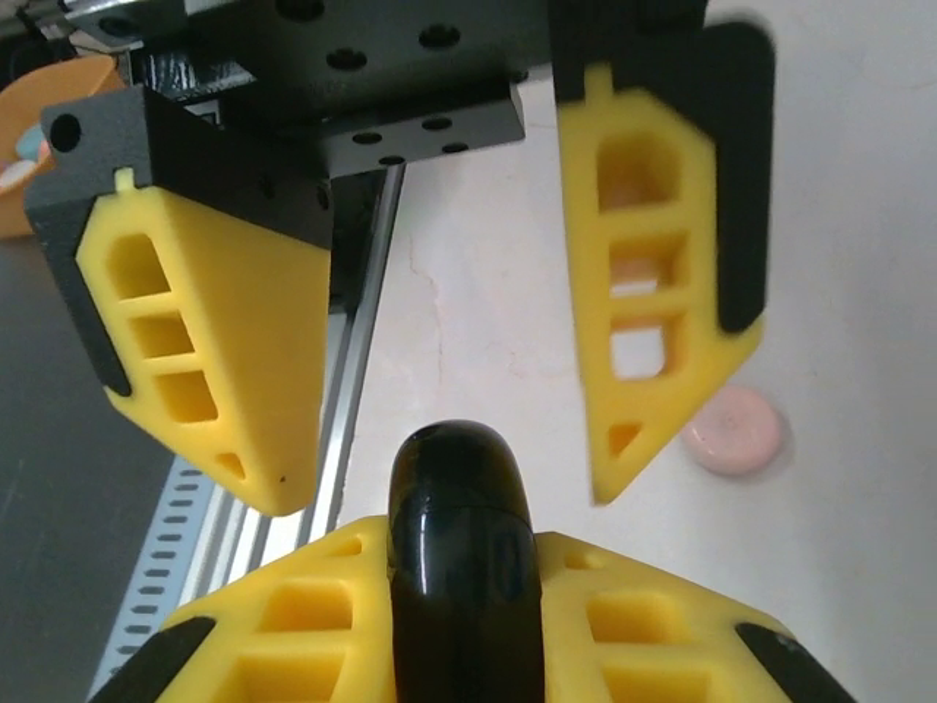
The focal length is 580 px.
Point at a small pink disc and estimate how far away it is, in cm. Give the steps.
Pixel: (734, 435)
Edge pixels: (704, 466), (767, 403)
Size in pixels = √((767 - 704)² + (466 - 403)²) = 89 px
Actual size ≈ 4.7 cm
Distance = focal length · actual size / size in pixels = 580 · 4.7 / 89 = 30.6 cm
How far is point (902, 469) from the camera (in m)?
0.28
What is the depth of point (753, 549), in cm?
28.2
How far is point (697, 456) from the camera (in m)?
0.30
